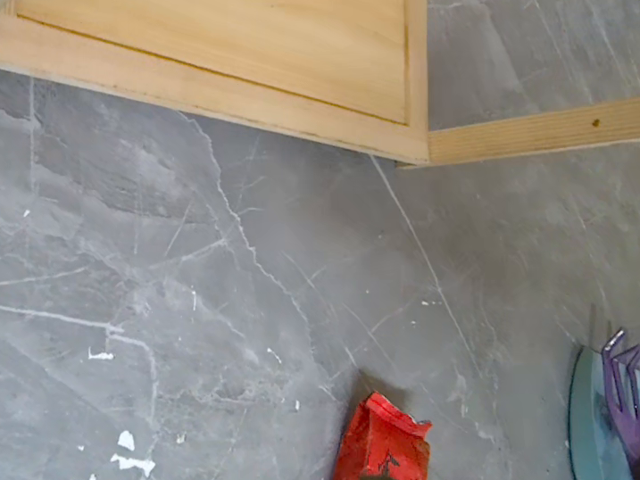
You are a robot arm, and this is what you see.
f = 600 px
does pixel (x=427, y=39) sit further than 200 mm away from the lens yes
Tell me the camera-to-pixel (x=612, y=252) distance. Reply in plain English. The estimated depth of pixel (x=612, y=252) from the camera is 656 mm.
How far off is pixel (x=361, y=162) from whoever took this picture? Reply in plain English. The z-distance from the camera to pixel (x=361, y=162) is 401 mm.
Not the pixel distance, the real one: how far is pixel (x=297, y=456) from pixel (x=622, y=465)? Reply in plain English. The estimated distance from pixel (x=622, y=465) to pixel (x=297, y=456) is 347 mm.
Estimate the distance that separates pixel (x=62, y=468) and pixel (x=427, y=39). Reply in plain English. The 3D distance between pixel (x=62, y=468) and pixel (x=427, y=39) comes to 362 mm.
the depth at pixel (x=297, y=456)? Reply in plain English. Pixel (x=297, y=456) is at a depth of 353 mm.
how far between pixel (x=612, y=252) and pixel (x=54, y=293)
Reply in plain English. Measured in 3D, the distance from pixel (x=612, y=252) to pixel (x=54, y=293) is 552 mm.
